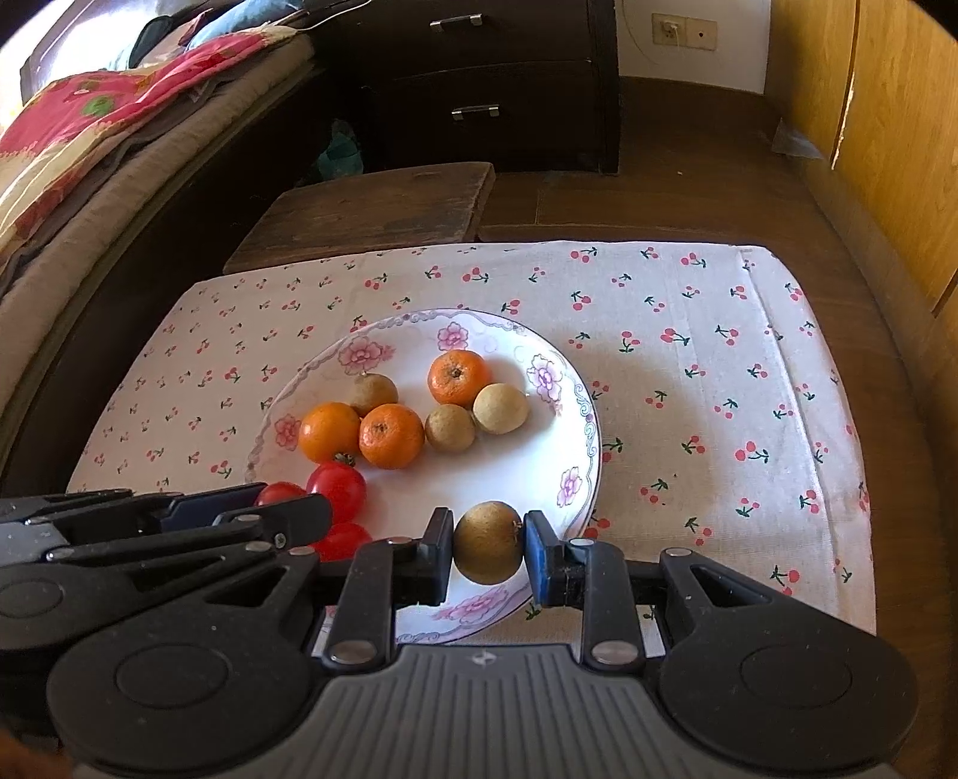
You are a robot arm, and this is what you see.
Q: Wider than 6 cm? I mean the brown fruit at <450, 431>. (yes/no)
A: No.
Q: Which is closer to the camera if you compare the round tan-brown fruit at <487, 542> and the brown fruit at <450, 431>?
A: round tan-brown fruit
Q: If I'm looking through this camera, how far away is the plate at <543, 466> in cm? Leave out the unit.
A: 21.8
Q: Tell me how far it is between the brown fruit at <450, 431> and the plate at <543, 466>. (Unit: cm) Leave out the unit.
A: 5.0
